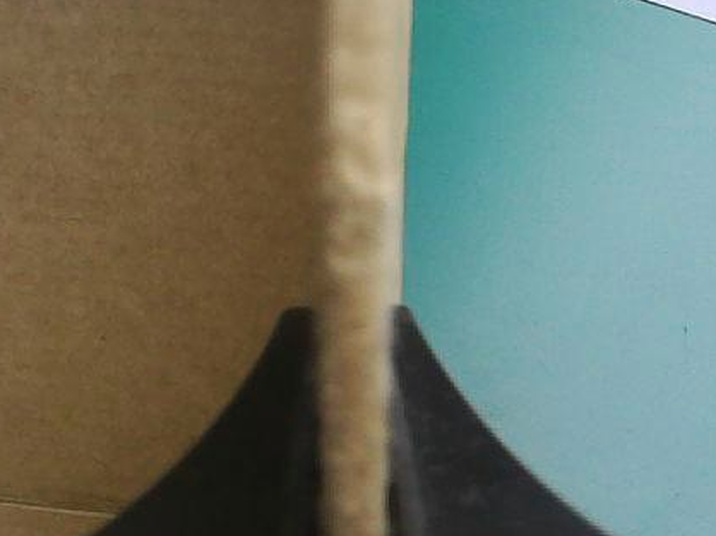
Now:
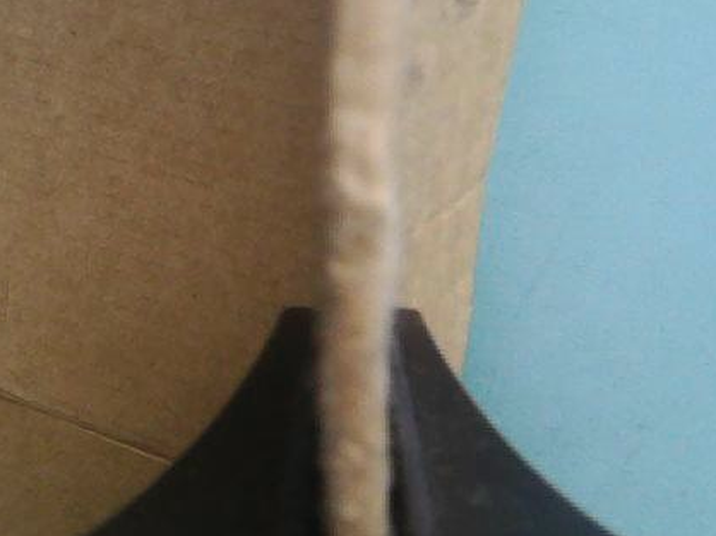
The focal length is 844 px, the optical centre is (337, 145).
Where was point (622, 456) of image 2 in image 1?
hidden
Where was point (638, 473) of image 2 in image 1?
hidden
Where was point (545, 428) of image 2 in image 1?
hidden
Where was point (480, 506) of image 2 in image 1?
on the gripper
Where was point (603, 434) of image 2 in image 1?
hidden
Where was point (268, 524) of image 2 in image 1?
on the gripper
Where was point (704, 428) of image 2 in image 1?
[510, 411]
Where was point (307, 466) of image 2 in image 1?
on the gripper
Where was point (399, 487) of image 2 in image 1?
on the gripper
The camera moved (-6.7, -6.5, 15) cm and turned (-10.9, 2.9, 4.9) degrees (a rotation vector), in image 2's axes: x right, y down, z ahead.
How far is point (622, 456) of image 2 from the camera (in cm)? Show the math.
Match in image 1: hidden, so can't triangulate
Estimated depth ≈ 33.8 cm
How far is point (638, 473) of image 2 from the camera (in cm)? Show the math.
Match in image 1: hidden, so can't triangulate
Estimated depth ≈ 33.5 cm
